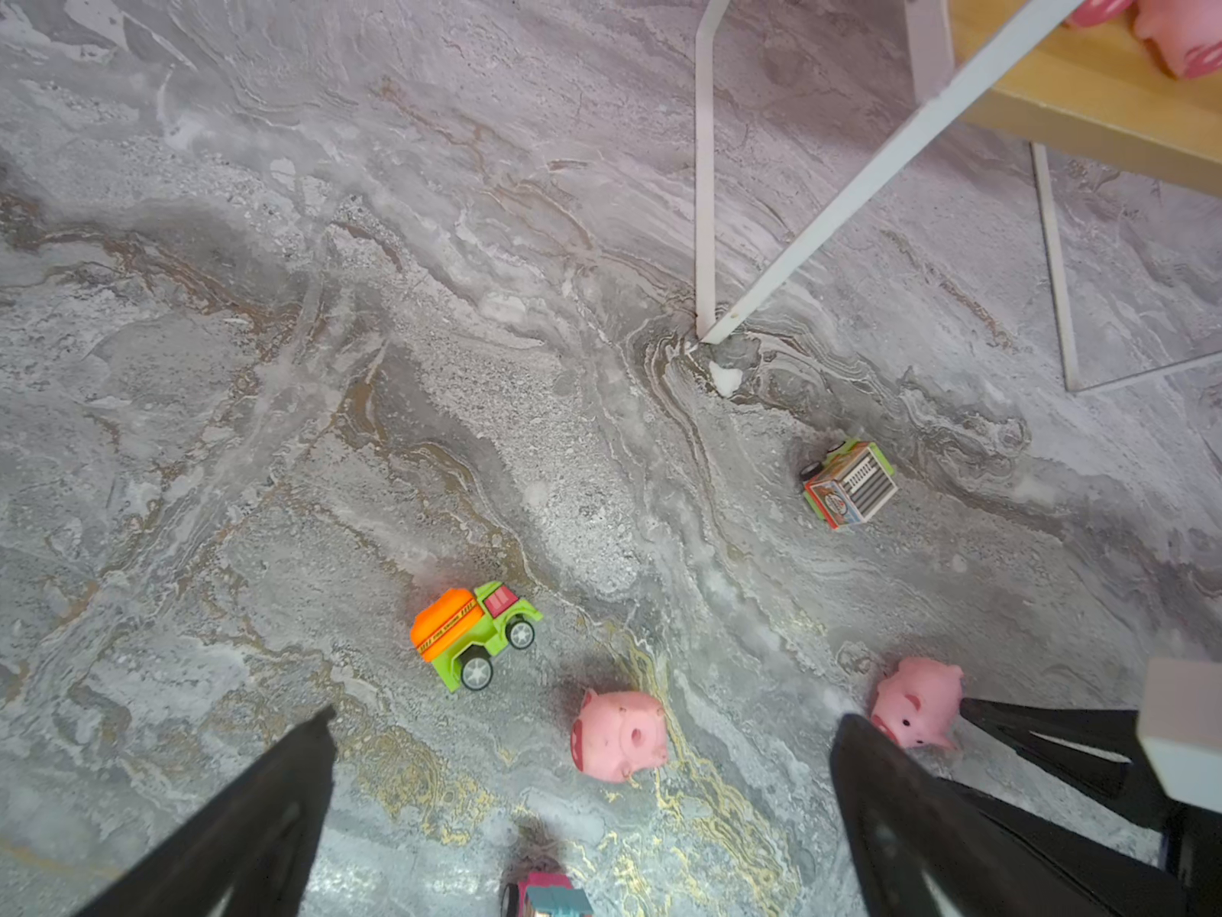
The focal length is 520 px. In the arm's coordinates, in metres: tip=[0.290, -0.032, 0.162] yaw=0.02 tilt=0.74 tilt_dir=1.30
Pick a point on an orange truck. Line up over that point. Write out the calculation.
Orange truck: pixel (468, 625)
Spot straight below the gripper: (506, 651)
Error right in the image ≈ -0.016 m
Error up in the image ≈ 0.009 m
Image right, in the arm's axes = (cos(yaw), sin(yaw)) = (cos(0.02), sin(0.02)) = (1.000, 0.020)
Image up, in the arm's axes = (-sin(yaw), cos(yaw)) = (-0.020, 1.000)
Move = error right · image right + error up · image up = -0.016 · (1.000, 0.020) + 0.009 · (-0.020, 1.000) = (-0.016, 0.009) m
Target = tip + move = (0.290, -0.032) + (-0.016, 0.009) = (0.274, -0.023) m
Length of the move = √((-0.016)² + 0.009²) = 0.018 m
Lined up before the move (within 0.02 m)? 0.018 < 0.02, so yes
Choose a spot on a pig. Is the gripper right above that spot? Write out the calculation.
Pig: pixel (916, 704)
Spot straight below the gripper: (506, 651)
Error right in the image ≈ 0.214 m
Error up in the image ≈ -0.033 m
Image right, in the arm's axes = (cos(yaw), sin(yaw)) = (cos(0.02), sin(0.02)) = (1.000, 0.020)
Image up, in the arm's axes = (-sin(yaw), cos(yaw)) = (-0.020, 1.000)
Move = error right · image right + error up · image up = 0.214 · (1.000, 0.020) + (-0.033) · (-0.020, 1.000) = (0.215, -0.029) m
Target = tip + move = (0.290, -0.032) + (0.215, -0.029) = (0.505, -0.061) m
Length of the move = √(0.215² + (-0.029)²) = 0.217 m
Lined up (within 0.02 m)? 0.217 ≥ 0.02, so no
